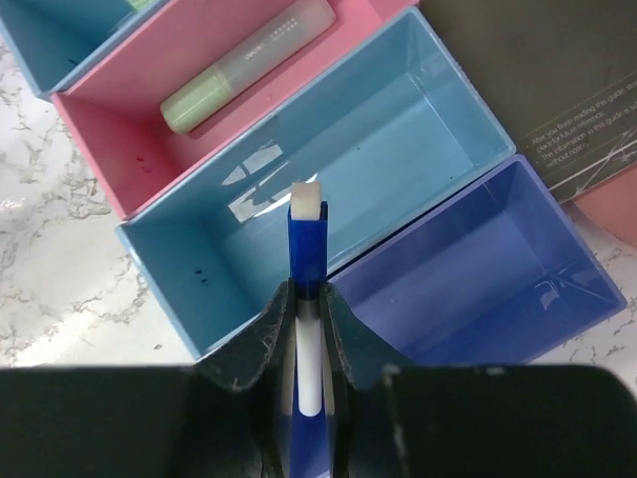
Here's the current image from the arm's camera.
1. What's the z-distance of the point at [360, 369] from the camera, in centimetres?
It's about 7.6 cm away.
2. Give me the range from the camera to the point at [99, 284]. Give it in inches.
11.2 in.
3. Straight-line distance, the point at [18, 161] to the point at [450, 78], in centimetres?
About 30.0 cm, straight-line.
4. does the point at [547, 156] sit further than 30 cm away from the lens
No.
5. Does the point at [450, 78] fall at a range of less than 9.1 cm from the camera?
No.
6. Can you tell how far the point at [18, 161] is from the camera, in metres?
Looks like 0.294 m.
